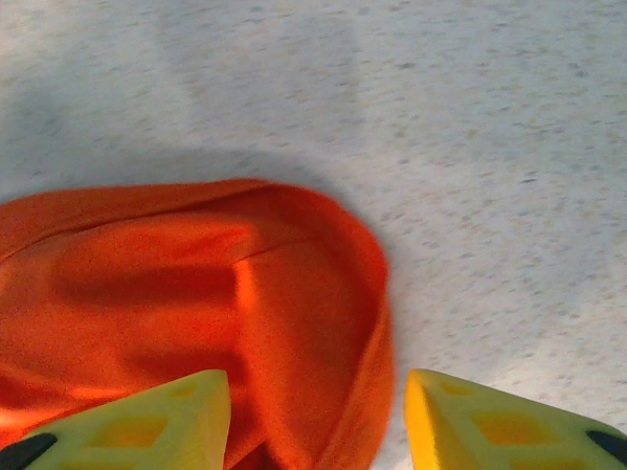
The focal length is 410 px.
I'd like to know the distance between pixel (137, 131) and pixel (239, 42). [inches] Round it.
Somewhere around 4 in.
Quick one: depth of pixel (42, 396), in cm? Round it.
18 cm.
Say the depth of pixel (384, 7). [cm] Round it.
The depth is 26 cm.
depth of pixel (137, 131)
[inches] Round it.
Somewhere near 11 in.
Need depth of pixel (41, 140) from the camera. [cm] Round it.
About 30 cm.
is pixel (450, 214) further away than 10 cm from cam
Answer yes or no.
Yes.
